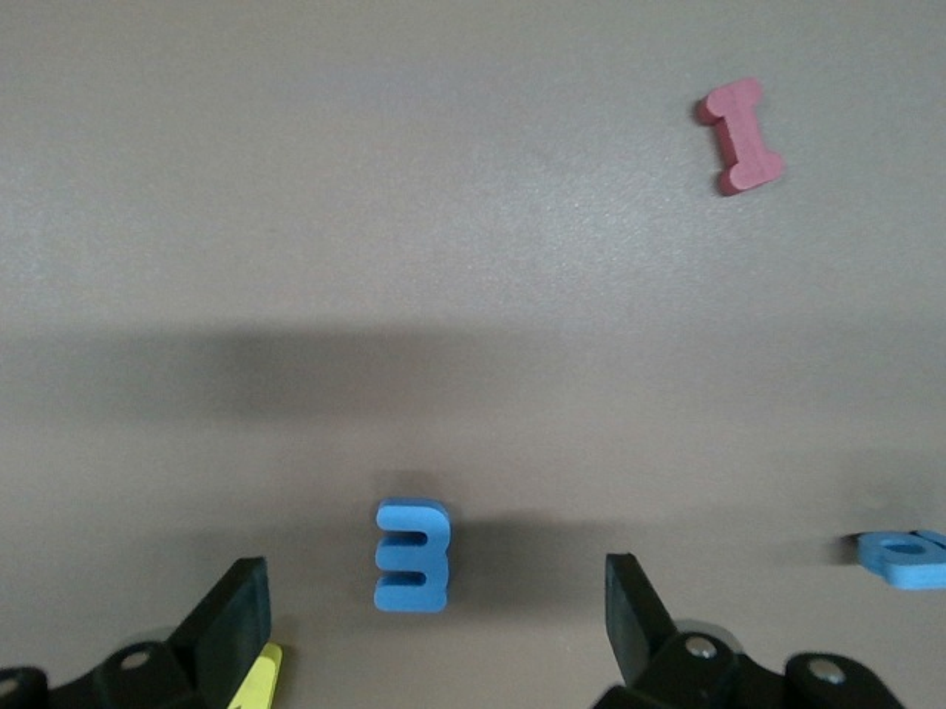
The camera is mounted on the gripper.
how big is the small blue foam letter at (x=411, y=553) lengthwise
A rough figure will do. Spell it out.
Four centimetres
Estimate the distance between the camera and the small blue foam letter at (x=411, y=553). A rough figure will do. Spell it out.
Eighteen centimetres
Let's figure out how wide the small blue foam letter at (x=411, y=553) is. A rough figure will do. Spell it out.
Two centimetres
